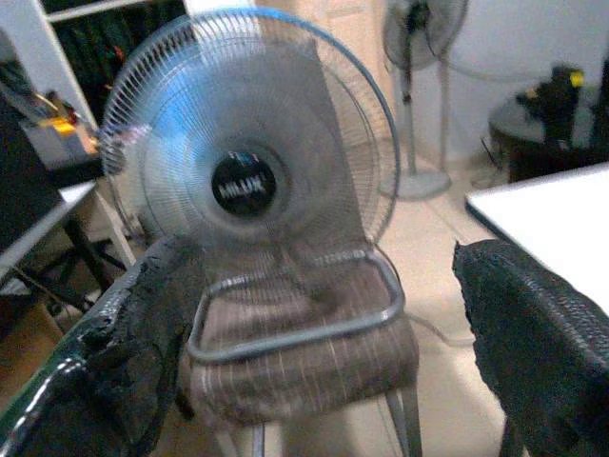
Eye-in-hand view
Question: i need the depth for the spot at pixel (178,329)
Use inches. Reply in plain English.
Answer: The depth is 3 in.

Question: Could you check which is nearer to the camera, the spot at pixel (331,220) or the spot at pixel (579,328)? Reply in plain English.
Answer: The spot at pixel (579,328) sits closer.

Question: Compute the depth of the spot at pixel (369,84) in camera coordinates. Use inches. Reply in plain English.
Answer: Close to 19 in.

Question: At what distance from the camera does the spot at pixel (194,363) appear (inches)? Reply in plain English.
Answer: I'd estimate 25 in.

